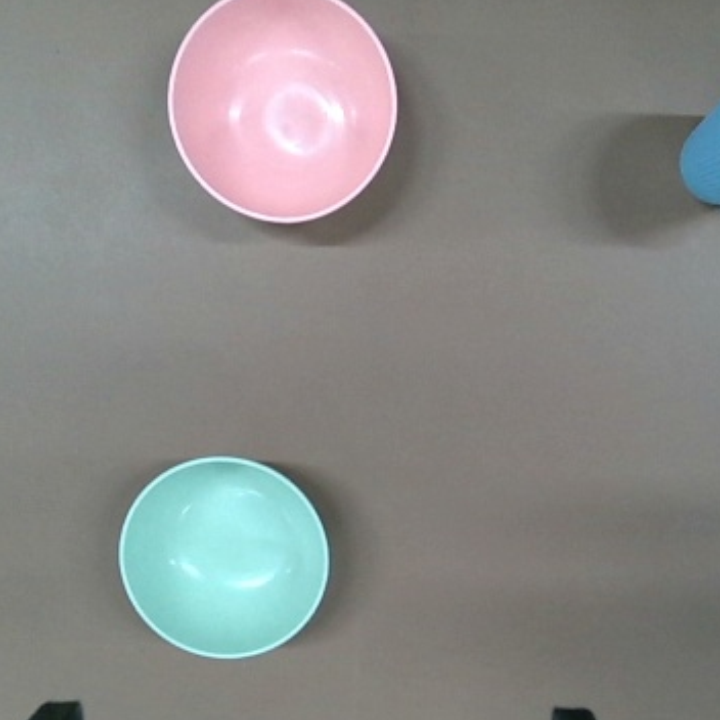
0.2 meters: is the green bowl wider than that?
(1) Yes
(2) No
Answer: 2
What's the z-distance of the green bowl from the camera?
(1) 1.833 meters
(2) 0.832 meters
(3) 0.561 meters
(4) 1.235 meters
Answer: 3
